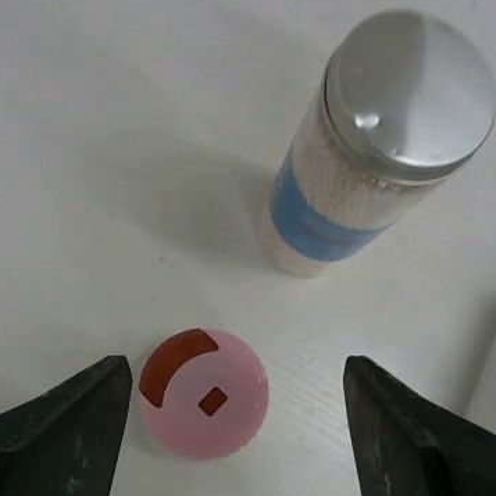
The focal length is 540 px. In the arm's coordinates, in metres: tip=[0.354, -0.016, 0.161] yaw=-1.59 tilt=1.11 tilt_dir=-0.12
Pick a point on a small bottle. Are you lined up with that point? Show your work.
Small bottle: pixel (403, 107)
Where the gripper would land if lowered straight down: (216, 382)
Gap right in the picture: about 0.054 m
Gap up in the picture: about 0.085 m
Picture right, in the arm's axes = (cos(yaw), sin(yaw)) = (cos(-1.59), sin(-1.59)) = (-0.019, -1.000)
Picture up, in the arm's axes = (-sin(yaw), cos(yaw)) = (1.000, -0.019)
Move = gap right * picture right + gap up * picture up = 0.054 * (-0.019, -1.000) + 0.085 * (1.000, -0.019) = (0.084, -0.056) m
Goal = tip + move = (0.354, -0.016) + (0.084, -0.056) = (0.438, -0.072) m
Distance to move = sqrt(0.084^2 + (-0.056)^2) = 0.101 m
Lined up (within 0.02 m)? 0.101 >= 0.02, so no
